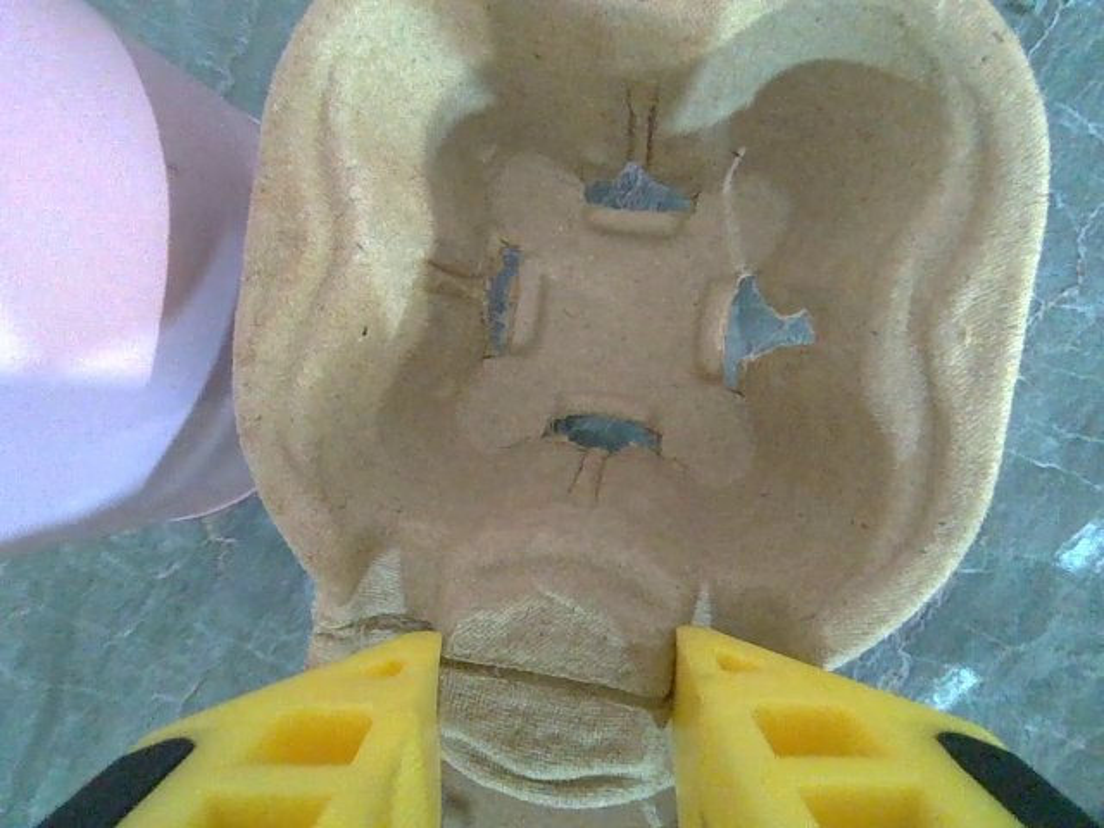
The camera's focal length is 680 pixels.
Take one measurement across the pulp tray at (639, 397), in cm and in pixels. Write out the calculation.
Actual span ≈ 9.9 cm
Opposite edges: (238, 414), (1006, 414)
Span in pixels = 1006 - 238 = 768 px
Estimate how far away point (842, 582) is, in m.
0.09
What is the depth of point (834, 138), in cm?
9.8
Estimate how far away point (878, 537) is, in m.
0.09
